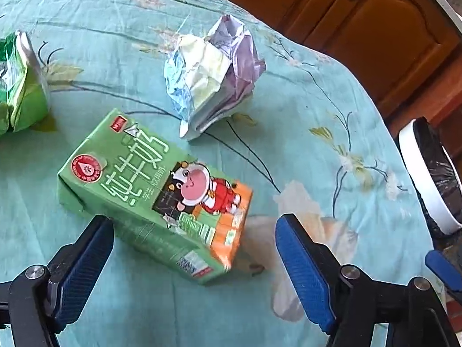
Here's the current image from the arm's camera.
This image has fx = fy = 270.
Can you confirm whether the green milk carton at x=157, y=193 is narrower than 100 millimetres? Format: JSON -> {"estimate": true}
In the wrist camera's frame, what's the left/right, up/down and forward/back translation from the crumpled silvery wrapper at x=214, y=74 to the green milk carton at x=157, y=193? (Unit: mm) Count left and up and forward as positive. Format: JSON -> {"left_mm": 28, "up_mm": -63, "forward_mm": -42}
